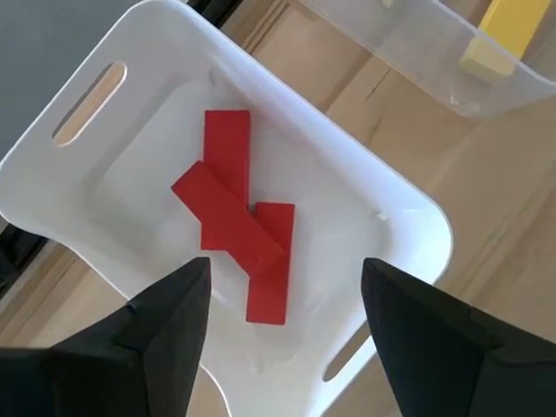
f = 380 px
(1) Which direction and how far sideways to align the fingertips with the yellow block seen at 514,16? I need it in centimetres.
Solution: Right by 15.0 cm
(2) Tool tip moves 7 cm along its heading. Still short of the yellow block seen at 514,16 afterwards?
Solution: Yep
(3) How far forward along the gripper's pointing direction does the red block seen at 272,213 sit relative to the gripper's fingertips? I need it in centimetres.
Solution: Around 12.7 cm
(4) Follow the gripper's pointing line: does it get within 1.4 cm of the red block seen at 272,213?
Solution: Nope
